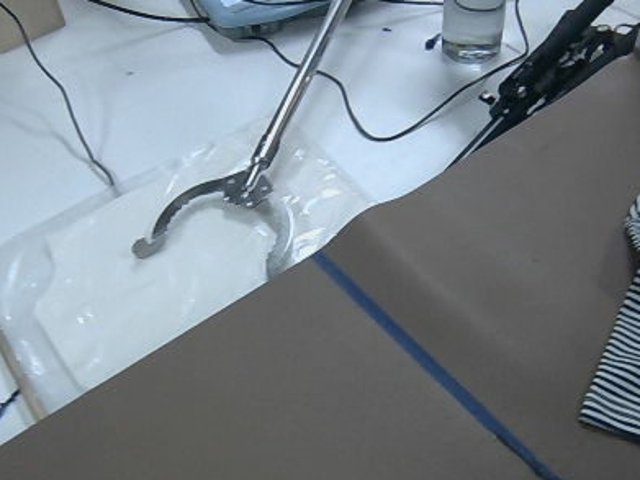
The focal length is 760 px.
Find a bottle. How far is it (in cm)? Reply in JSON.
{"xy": [477, 5], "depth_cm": 82.4}
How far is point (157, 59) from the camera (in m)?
0.925
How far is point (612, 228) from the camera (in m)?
0.585
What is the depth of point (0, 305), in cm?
71.9
